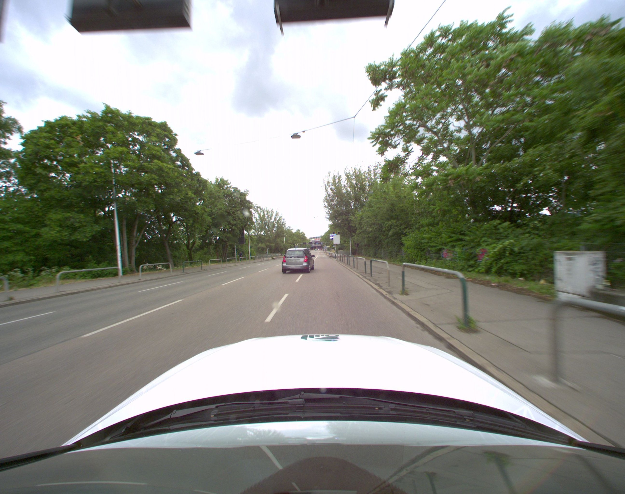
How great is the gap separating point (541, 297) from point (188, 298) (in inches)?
383

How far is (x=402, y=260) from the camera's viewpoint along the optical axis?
2120 cm

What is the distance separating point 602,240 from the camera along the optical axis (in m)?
6.28

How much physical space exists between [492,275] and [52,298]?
17.5 meters

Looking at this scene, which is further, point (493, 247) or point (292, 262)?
point (292, 262)

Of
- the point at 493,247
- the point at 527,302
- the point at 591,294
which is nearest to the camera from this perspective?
the point at 591,294

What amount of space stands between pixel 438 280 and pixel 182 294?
9662mm

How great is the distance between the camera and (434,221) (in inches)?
663

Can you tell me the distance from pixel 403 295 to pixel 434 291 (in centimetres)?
112

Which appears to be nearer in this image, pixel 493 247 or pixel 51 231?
pixel 493 247

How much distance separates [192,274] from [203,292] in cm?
1100

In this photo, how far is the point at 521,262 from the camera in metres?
8.48

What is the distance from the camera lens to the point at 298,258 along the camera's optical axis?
538 inches

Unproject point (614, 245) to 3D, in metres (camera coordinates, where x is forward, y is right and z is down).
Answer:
(5.79, 7.38, -0.01)

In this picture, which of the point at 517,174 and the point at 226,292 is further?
the point at 517,174

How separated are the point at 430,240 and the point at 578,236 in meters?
9.21

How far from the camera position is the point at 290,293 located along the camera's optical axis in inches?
310

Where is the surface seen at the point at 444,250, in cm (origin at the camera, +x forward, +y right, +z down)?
(1359, 743, 29)

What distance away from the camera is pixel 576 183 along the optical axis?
22.7ft

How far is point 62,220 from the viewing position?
1561cm

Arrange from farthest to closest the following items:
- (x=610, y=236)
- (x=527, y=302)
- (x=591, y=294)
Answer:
(x=610, y=236), (x=527, y=302), (x=591, y=294)

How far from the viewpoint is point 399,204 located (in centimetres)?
2338

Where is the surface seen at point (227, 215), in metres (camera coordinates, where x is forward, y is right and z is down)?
(34.86, -13.34, -4.41)
